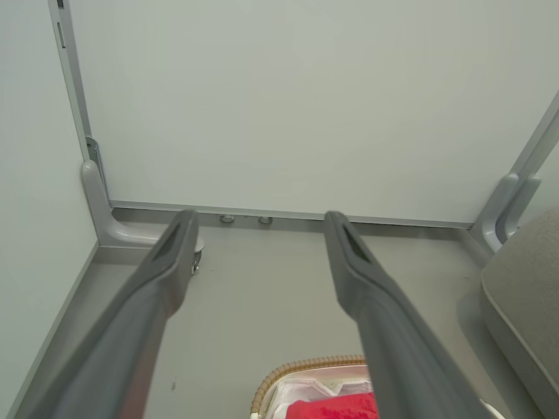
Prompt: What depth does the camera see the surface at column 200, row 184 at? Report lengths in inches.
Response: 27.3 inches

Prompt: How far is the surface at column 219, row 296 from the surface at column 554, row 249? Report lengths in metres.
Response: 0.576 metres

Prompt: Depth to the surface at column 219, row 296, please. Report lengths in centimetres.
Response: 64.1 centimetres

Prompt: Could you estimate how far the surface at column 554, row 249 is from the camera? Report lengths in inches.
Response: 19.8 inches

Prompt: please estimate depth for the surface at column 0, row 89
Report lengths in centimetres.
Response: 29.3 centimetres

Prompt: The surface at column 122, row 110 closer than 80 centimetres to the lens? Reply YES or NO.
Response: YES

